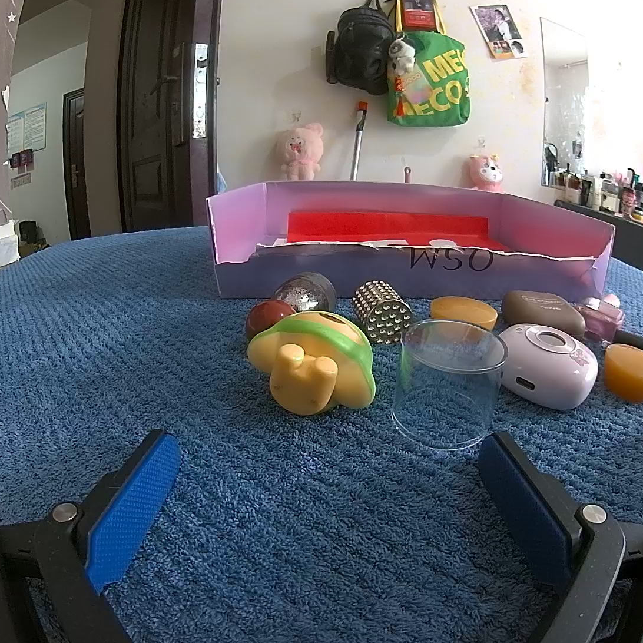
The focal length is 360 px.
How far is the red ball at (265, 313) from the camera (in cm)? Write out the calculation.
Actual size ≈ 2.3 cm
Opposite edges: (244, 327), (285, 302)
Apparent size = √((285 - 244)² + (327 - 302)²) = 48 px
Distance from the camera = focal length · actual size / apparent size = 360 · 2.3 / 48 = 17.2 cm
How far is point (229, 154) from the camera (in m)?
1.266
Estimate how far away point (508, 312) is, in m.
0.197
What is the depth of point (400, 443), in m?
0.119
